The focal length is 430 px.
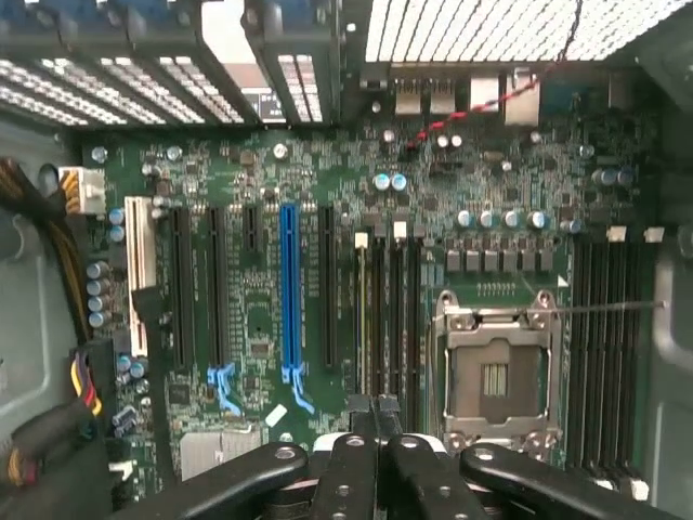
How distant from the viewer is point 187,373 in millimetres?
246

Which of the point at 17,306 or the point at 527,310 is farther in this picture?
the point at 527,310

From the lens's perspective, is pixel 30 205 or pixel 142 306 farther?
pixel 142 306

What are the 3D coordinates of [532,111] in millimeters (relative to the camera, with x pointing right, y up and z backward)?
(91, 75, -206)

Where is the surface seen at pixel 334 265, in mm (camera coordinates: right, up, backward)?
(-6, 0, -237)

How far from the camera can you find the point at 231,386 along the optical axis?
24.6 cm

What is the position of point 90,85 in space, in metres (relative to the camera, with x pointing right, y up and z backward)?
(-0.099, 0.070, -0.164)

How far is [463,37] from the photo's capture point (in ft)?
0.566

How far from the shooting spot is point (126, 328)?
243 millimetres

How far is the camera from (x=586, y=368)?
0.804ft

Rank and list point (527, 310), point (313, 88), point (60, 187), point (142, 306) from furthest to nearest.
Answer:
point (527, 310), point (142, 306), point (60, 187), point (313, 88)

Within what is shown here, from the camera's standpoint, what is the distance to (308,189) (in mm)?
238

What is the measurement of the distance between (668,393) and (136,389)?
30.1cm

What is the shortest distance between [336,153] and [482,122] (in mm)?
80

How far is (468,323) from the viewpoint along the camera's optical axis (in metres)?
0.241

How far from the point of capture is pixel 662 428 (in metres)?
0.241

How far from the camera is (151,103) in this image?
0.188 m

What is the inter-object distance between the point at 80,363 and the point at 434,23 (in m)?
0.228

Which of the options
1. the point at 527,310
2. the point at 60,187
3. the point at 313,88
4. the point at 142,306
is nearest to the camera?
the point at 313,88

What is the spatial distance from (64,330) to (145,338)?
0.046 metres

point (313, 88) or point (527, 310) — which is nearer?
point (313, 88)

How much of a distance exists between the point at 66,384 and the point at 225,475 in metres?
0.191

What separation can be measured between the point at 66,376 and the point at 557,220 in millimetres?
286
